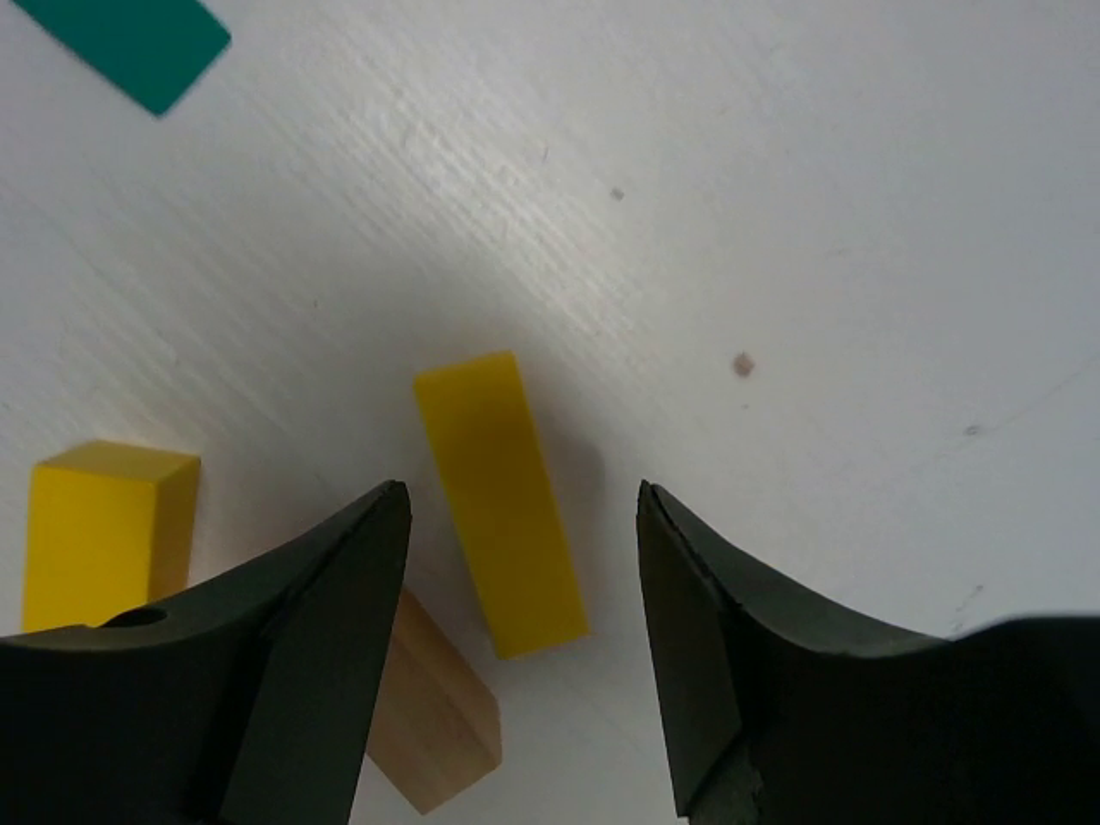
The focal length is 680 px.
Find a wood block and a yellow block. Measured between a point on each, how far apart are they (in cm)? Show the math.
Wood block: at (433, 743), depth ≈ 16.1 cm
Yellow block: at (483, 437), depth ≈ 16.0 cm
Offset across the image ≈ 7.5 cm
Depth offset = 16.1 - 16.0 = 0.1 cm
Total distance = √(offset across the image² + depth offset²) = √(7.5² + 0.1²) = 7.5 cm
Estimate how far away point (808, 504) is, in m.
0.190
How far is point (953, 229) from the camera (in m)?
0.180
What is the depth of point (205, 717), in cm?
6.2
